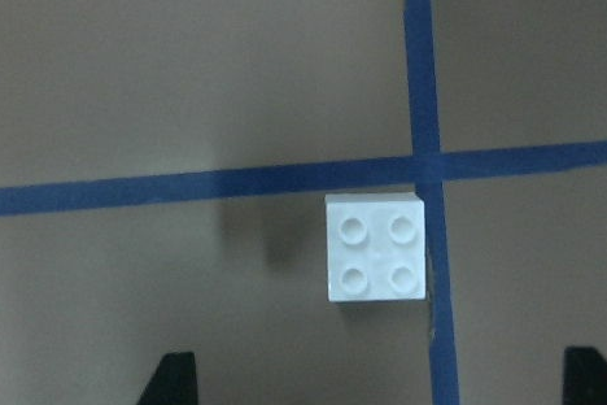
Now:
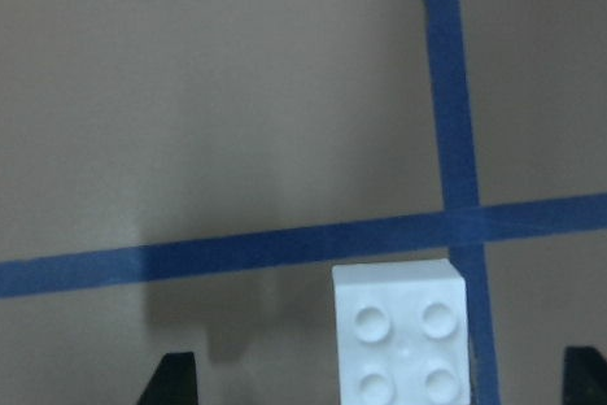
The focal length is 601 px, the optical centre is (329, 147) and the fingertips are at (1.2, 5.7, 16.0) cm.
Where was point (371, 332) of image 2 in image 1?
[353, 237]
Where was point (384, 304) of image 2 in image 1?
[363, 217]
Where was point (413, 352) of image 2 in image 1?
[383, 254]
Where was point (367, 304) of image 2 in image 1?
[350, 216]
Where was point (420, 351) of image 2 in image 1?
[389, 253]
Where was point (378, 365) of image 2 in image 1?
[357, 262]
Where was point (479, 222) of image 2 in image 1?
[439, 165]
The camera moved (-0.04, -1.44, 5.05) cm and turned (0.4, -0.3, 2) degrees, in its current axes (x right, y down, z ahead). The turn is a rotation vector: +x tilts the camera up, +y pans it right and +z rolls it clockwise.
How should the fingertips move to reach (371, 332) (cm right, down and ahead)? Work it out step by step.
Match in image 1: (353, 237)
Lens distortion: small
With the camera's turn undone = (353, 237) rotated by (-0.4, 0.3, -2) degrees = (359, 240)
Shift in y = 240 − 332 = -92 px
Pixels from centre = 240 − 147 = 93 px
Depth = (focal length × move down − pixels from centre × move ahead) ÷ shift = (601 × (-1.44) − 93 × 5.05) ÷ (-92) = (-865.44 − 469.65) ÷ (-92) = -1335.09 ÷ (-92) = 14.5 cm
Right of the camera = (x − centre x) × depth ÷ focal length = (371 − 329) × 14.5 ÷ 601 = 1.0 cm
Down from the camera = (y − centre y) × depth ÷ focal length = (332 − 147) × 14.5 ÷ 601 = 4.5 cm
Offset = (right, down, depth) − fingertips = (1.0, 4.5, 14.5) − (1.2, 5.7, 16.0) = (-0.2, -1.2, -1.5) cm
Between the fingers? maybe
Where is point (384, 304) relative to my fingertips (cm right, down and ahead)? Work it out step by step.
Match in image 1: (363, 217)
Lens distortion: small
With the camera's turn undone = (363, 217) rotated by (-0.4, 0.3, -2) degrees = (369, 220)
Shift in y = 220 − 304 = -84 px
Pixels from centre = 220 − 147 = 73 px
Depth = (focal length × move down − pixels from centre × move ahead) ÷ shift = (601 × (-1.44) − 73 × 5.05) ÷ (-84) = (-865.44 − 368.65) ÷ (-84) = -1234.09 ÷ (-84) = 14.7 cm
Right of the camera = (x − centre x) × depth ÷ focal length = (384 − 329) × 14.7 ÷ 601 = 1.3 cm
Down from the camera = (y − centre y) × depth ÷ focal length = (304 − 147) × 14.7 ÷ 601 = 3.8 cm
Offset = (right, down, depth) − fingertips = (1.3, 3.8, 14.7) − (1.2, 5.7, 16.0) = (0.1, -1.9, -1.3) cm
Between the fingers? no
